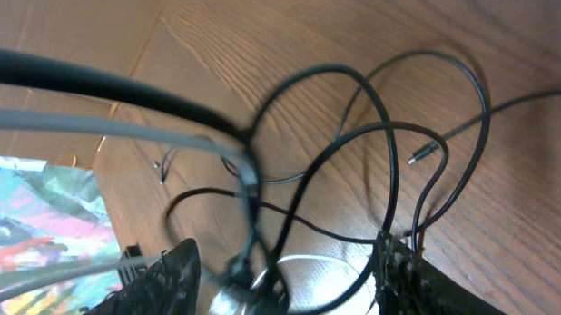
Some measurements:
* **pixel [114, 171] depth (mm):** 731
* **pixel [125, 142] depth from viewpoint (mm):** 713
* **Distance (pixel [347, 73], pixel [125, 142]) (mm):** 584
